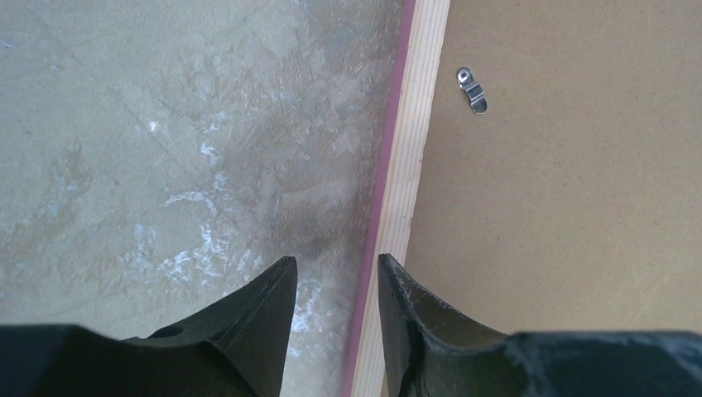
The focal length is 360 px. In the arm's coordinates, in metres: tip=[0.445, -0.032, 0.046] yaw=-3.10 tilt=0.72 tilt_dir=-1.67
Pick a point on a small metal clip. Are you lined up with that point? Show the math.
Small metal clip: pixel (468, 84)
Spot straight below the gripper: (332, 244)
Error right in the image ≈ 0.063 m
Error up in the image ≈ 0.077 m
Image right, in the arm's axes = (cos(yaw), sin(yaw)) = (cos(-3.10), sin(-3.10)) = (-0.999, -0.042)
Image up, in the arm's axes = (-sin(yaw), cos(yaw)) = (0.042, -0.999)
Move = error right * image right + error up * image up = 0.063 * (-0.999, -0.042) + 0.077 * (0.042, -0.999) = (-0.060, -0.080) m
New position = tip + move = (0.445, -0.032) + (-0.060, -0.080) = (0.385, -0.112) m
Length of the move = sqrt((-0.060)^2 + (-0.080)^2) = 0.100 m
Lined up (within 0.02 m)? 0.100 >= 0.02, so no
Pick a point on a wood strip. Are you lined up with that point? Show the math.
Wood strip: pixel (417, 45)
Spot straight below the gripper: (332, 244)
Error right in the image ≈ 0.038 m
Error up in the image ≈ 0.095 m
Image right, in the arm's axes = (cos(yaw), sin(yaw)) = (cos(-3.10), sin(-3.10)) = (-0.999, -0.042)
Image up, in the arm's axes = (-sin(yaw), cos(yaw)) = (0.042, -0.999)
Move = error right * image right + error up * image up = 0.038 * (-0.999, -0.042) + 0.095 * (0.042, -0.999) = (-0.034, -0.097) m
New position = tip + move = (0.445, -0.032) + (-0.034, -0.097) = (0.411, -0.129) m
Length of the move = sqrt((-0.034)^2 + (-0.097)^2) = 0.103 m
Lined up (within 0.02 m)? 0.103 >= 0.02, so no
